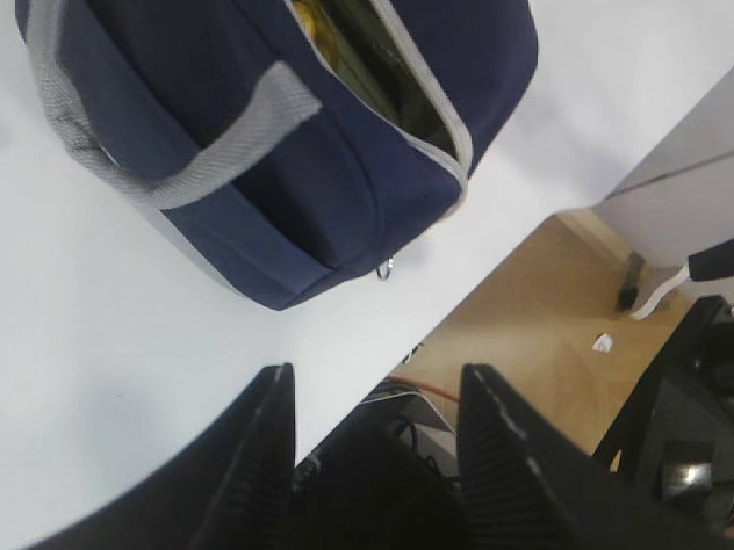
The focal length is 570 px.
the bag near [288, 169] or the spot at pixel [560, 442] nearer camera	The spot at pixel [560, 442].
